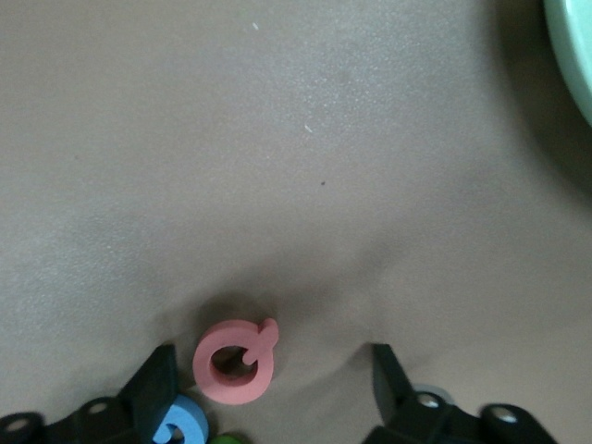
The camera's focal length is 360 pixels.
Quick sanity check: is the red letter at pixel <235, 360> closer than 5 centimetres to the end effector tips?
Yes
